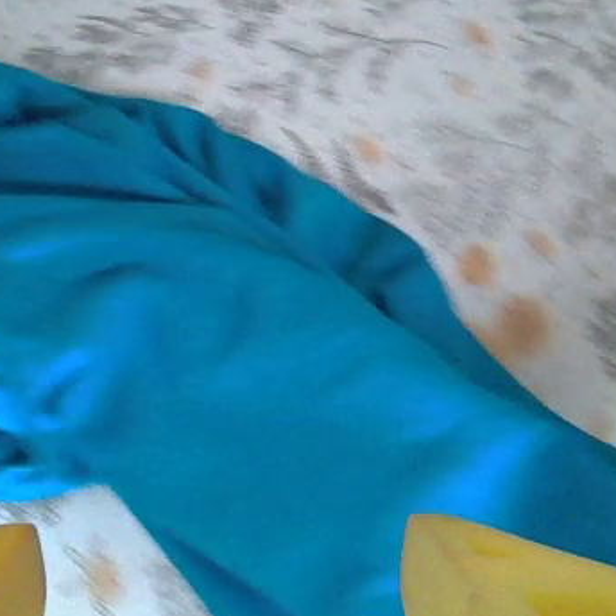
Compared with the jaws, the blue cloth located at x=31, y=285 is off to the left.
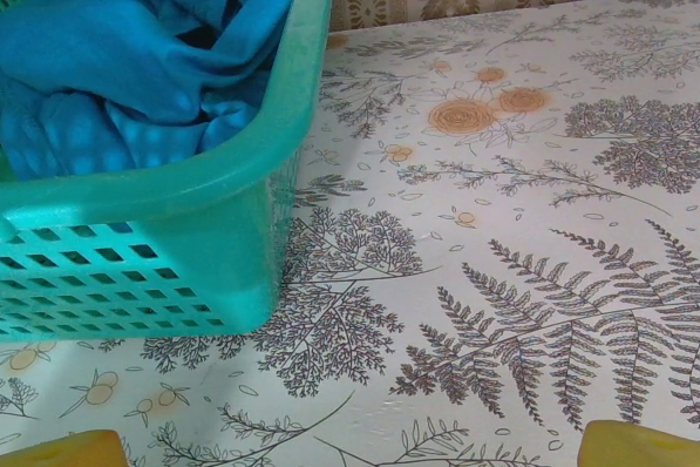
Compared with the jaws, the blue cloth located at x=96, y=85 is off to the left.
